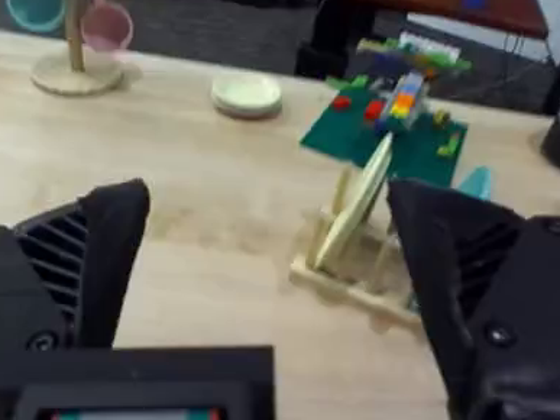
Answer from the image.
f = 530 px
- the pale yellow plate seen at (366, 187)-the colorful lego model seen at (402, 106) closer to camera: the pale yellow plate
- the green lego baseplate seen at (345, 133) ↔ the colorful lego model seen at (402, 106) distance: 9.1 centimetres
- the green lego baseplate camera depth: 59.4 centimetres
